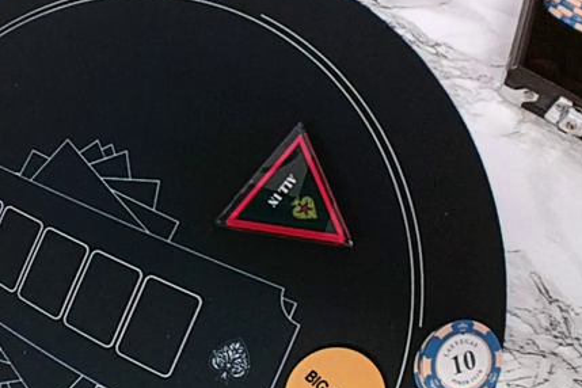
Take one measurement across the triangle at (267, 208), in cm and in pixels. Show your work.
Actual size ≈ 5.7 cm
Edges: (225, 227), (327, 183)
Size in the image = sqrt((327 - 225)^2 + (227 - 183)^2) = 111 px
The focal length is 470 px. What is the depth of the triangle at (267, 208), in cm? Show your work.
Distance from the camera = focal length * actual size / size in the image = 470 * 5.7 / 111 = 24.1 cm
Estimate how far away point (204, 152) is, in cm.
25.6
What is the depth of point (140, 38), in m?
0.287
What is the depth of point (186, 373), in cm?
22.4
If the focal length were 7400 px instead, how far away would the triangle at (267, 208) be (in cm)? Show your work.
Distance from the camera = focal length * actual size / size in the image = 7400 * 5.7 / 111 = 380.0 cm
